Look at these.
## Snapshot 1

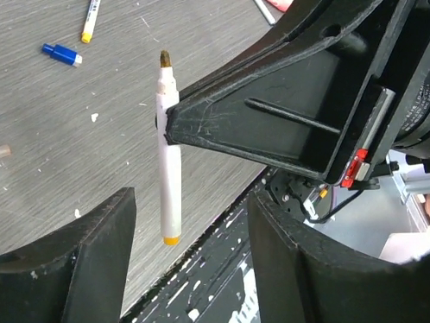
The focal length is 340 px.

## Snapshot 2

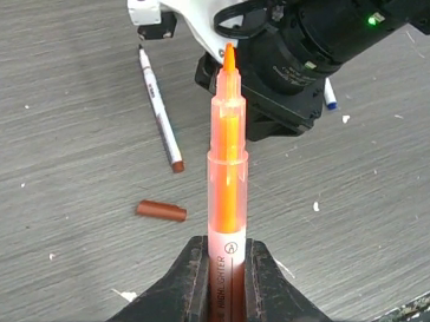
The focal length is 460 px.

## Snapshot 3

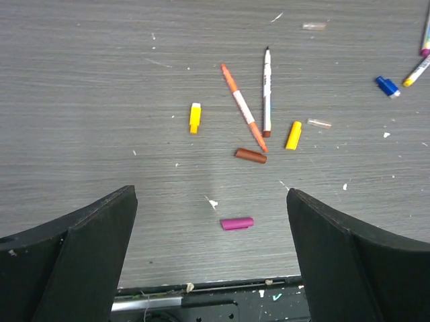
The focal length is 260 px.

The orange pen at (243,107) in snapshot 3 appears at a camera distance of 360 mm.
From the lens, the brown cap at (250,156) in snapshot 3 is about 349 mm away.
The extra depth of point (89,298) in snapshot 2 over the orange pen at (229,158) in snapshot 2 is 253 mm.
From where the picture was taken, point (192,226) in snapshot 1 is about 425 mm away.
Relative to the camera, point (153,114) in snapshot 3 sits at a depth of 350 mm.
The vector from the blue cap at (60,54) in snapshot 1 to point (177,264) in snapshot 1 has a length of 270 mm.
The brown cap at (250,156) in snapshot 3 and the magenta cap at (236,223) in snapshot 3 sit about 90 mm from each other.
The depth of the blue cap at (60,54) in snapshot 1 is 342 mm.
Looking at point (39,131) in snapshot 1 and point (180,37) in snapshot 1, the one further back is point (180,37) in snapshot 1.
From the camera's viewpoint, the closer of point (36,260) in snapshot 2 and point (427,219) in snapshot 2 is point (36,260) in snapshot 2.
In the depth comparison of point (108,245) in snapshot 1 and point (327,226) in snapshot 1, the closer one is point (108,245) in snapshot 1.
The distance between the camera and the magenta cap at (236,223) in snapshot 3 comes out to 336 mm.
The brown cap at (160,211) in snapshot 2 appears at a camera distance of 393 mm.
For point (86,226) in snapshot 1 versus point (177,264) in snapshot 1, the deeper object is point (177,264) in snapshot 1.
